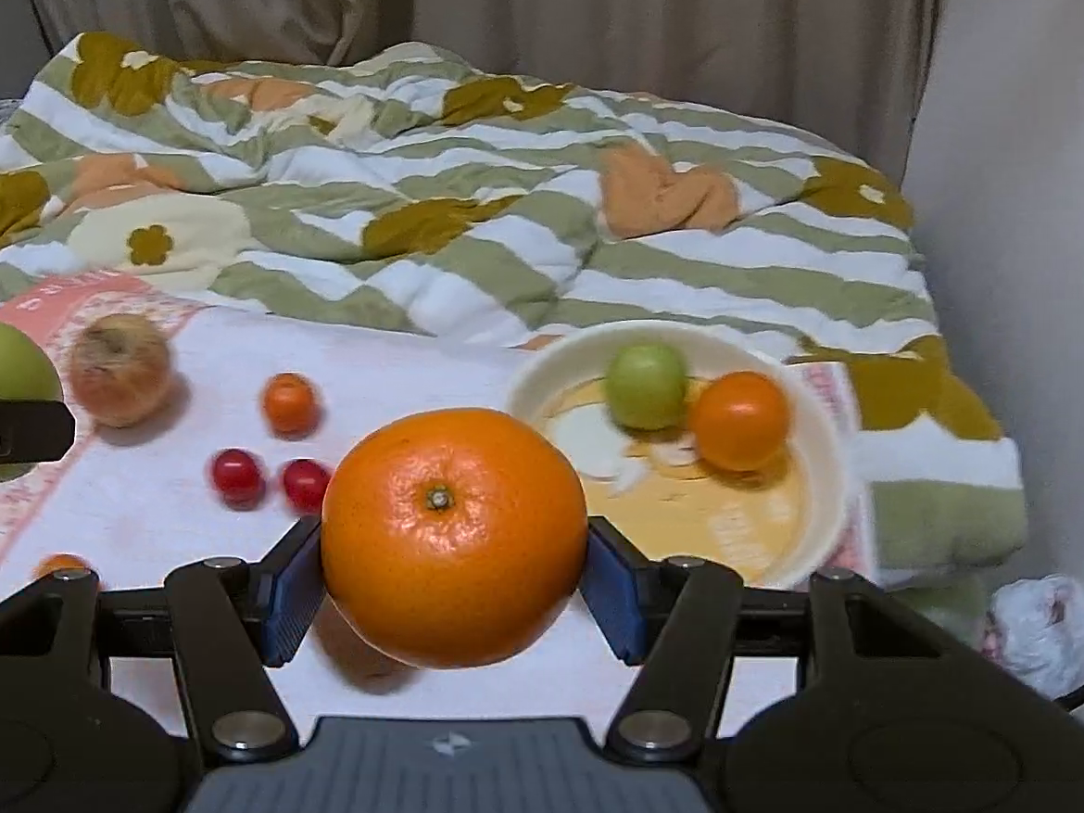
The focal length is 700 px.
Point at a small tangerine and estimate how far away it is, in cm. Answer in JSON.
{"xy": [291, 403], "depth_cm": 40.1}
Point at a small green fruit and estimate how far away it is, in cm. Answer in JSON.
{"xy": [644, 386], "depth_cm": 37.6}
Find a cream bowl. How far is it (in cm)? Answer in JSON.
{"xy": [823, 527], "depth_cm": 31.7}
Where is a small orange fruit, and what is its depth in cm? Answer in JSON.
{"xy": [739, 419], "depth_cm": 34.7}
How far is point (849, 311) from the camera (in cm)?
75.3
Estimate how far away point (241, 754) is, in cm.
5.5
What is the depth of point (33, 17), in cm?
144.1
